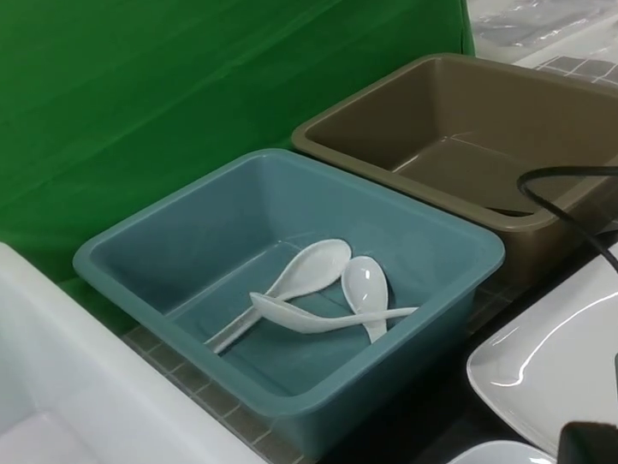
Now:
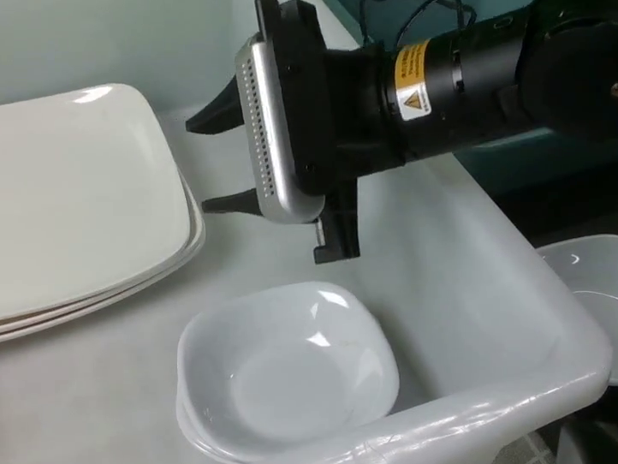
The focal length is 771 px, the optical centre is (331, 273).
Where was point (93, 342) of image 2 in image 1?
out of view
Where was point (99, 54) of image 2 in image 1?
out of view
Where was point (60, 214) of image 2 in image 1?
out of view
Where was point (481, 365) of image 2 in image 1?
out of view
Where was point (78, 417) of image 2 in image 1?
out of view
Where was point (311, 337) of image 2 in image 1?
out of view
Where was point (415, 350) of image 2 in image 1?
out of view
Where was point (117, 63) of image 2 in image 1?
out of view
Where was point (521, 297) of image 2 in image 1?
out of view
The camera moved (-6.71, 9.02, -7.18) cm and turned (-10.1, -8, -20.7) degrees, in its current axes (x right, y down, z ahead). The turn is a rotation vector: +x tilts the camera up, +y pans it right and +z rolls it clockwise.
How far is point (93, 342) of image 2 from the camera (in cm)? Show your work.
Same point in image 1: out of view, so can't triangulate
Estimated depth ≈ 53.3 cm
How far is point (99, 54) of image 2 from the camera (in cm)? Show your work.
Same point in image 1: out of view, so can't triangulate
Estimated depth ≈ 65.8 cm
